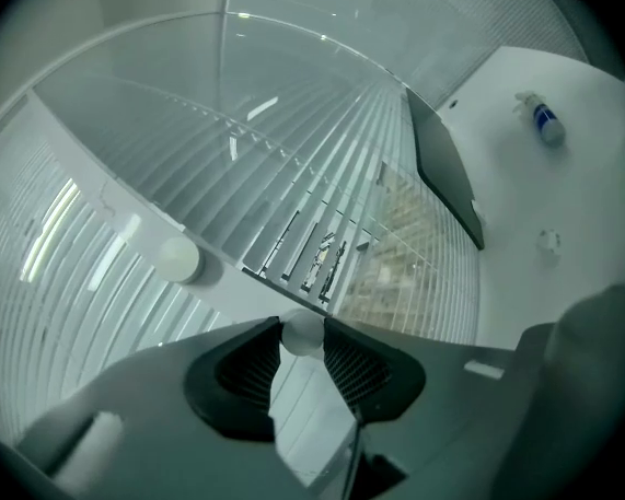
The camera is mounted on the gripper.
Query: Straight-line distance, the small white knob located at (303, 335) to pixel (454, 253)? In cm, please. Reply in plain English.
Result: The Euclidean distance from the small white knob located at (303, 335) to pixel (454, 253) measures 31.5 cm.
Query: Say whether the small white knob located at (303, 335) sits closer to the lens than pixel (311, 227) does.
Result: yes
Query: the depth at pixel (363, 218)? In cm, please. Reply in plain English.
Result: Seen from the camera, pixel (363, 218) lies at a depth of 19.9 cm.
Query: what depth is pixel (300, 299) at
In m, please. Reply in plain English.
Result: In this image, the depth of pixel (300, 299) is roughly 0.140 m.
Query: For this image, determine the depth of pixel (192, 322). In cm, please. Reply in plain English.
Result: The estimated depth of pixel (192, 322) from the camera is 10.9 cm.
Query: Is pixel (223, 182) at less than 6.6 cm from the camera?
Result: no
